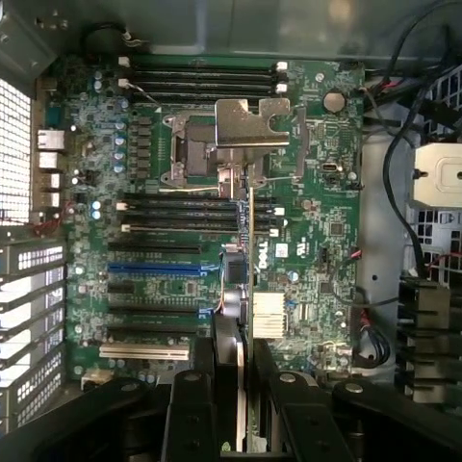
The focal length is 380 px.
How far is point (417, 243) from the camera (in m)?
0.341
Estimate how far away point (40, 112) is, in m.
0.346
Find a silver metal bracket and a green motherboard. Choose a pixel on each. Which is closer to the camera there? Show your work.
Silver metal bracket: pixel (456, 175), depth ≈ 28.0 cm
Green motherboard: pixel (146, 240), depth ≈ 36.9 cm
Compare the depths: 28.0 < 36.9
Closer: silver metal bracket
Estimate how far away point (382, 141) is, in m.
0.373
